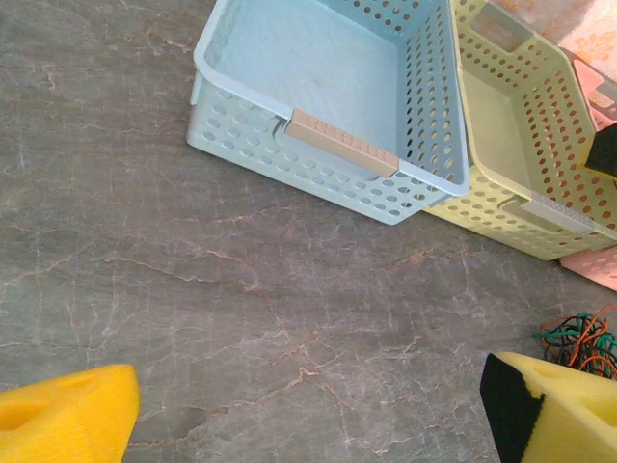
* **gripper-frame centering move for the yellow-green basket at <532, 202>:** right by 0.18 meters; down by 0.04 meters
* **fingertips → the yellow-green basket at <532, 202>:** 0.29 meters
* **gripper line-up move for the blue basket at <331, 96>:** right by 0.02 meters; up by 0.03 meters
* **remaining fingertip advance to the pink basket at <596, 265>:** 0.29 meters
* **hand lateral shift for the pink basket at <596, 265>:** right by 0.31 meters
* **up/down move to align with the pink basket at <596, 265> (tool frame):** down by 0.14 meters
